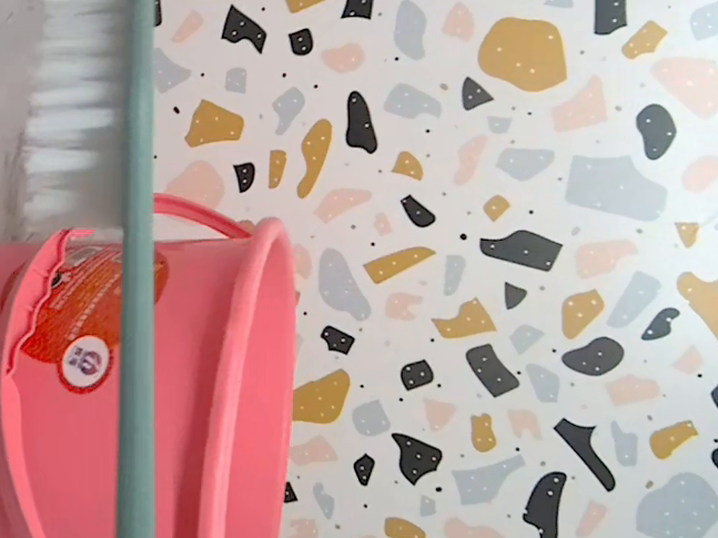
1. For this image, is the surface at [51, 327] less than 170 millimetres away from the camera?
No.
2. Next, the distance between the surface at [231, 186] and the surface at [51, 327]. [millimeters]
Approx. 387 millimetres.
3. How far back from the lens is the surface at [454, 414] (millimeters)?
Approx. 712 millimetres.
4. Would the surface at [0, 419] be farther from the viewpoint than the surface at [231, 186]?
No.
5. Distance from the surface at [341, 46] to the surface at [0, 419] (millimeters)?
Approx. 464 millimetres.
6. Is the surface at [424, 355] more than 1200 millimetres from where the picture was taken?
No.
